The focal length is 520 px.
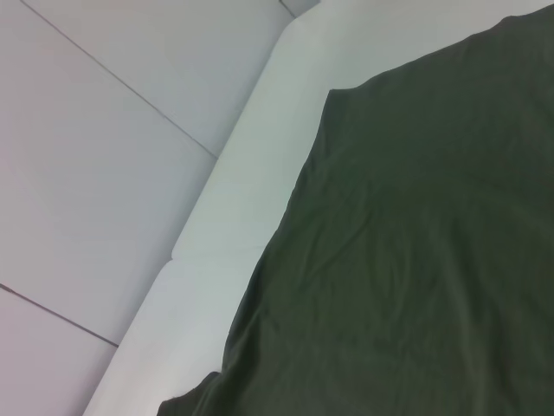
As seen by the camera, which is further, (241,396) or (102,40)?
(102,40)

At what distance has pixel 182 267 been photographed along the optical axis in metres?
0.822

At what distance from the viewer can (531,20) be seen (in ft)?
1.782

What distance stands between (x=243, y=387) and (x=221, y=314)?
146 mm

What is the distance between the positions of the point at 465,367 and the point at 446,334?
32 mm

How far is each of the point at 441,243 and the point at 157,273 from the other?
0.571 metres

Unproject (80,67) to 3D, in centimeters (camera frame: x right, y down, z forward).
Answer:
(-33.2, -23.6, 87.3)

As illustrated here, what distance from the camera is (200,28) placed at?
3.334 feet

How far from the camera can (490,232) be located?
422 mm

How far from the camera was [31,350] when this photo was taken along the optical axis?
771mm

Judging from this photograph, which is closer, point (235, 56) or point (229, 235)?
point (229, 235)

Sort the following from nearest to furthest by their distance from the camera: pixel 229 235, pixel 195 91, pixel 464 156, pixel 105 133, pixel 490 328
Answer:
pixel 490 328
pixel 464 156
pixel 229 235
pixel 105 133
pixel 195 91

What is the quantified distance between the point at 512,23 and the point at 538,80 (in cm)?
11.2

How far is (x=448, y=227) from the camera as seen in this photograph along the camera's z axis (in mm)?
457

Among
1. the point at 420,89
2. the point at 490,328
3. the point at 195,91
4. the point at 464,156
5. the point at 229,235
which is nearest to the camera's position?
the point at 490,328

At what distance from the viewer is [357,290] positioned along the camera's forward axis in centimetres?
49.3

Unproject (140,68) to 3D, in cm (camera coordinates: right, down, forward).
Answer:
(-25.1, -25.1, 93.6)

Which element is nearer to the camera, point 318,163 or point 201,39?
point 318,163

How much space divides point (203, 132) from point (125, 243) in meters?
0.263

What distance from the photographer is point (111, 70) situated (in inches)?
35.58

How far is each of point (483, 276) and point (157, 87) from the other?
2.364 ft

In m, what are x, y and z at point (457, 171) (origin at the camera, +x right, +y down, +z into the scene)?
(0.163, -0.037, 0.490)

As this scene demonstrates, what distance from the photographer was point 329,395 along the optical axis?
0.444 m
